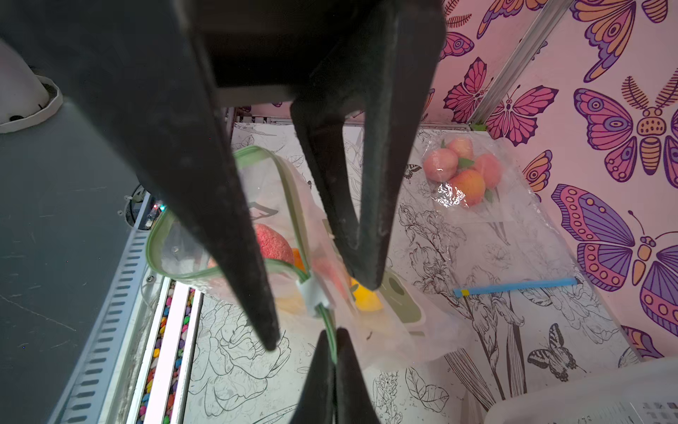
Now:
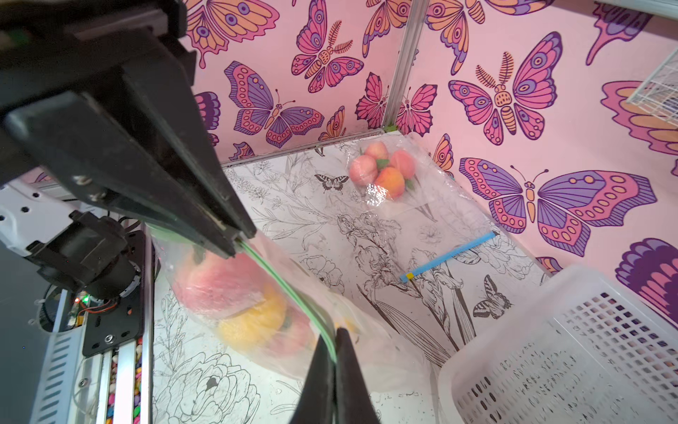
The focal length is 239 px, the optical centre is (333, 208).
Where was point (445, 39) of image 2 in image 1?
[592, 35]
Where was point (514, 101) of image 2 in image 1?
[668, 133]
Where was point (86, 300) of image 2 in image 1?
[162, 209]
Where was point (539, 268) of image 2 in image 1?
[624, 338]
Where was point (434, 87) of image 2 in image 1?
[553, 92]
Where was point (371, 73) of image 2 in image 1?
[478, 59]
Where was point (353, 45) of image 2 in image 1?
[470, 20]
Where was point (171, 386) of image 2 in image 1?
[217, 310]
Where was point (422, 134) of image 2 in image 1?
[516, 143]
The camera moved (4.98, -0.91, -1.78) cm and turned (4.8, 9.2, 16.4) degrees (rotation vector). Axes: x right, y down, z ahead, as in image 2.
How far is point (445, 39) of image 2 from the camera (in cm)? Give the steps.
Same point in image 1: (592, 35)
Lens distortion: small, but non-square pixels can throw off triangulation
Estimated depth: about 60.0 cm
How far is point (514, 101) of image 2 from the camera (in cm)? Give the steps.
Same point in image 1: (668, 133)
Lens distortion: small, but non-square pixels can throw off triangulation
Estimated depth: about 50.0 cm
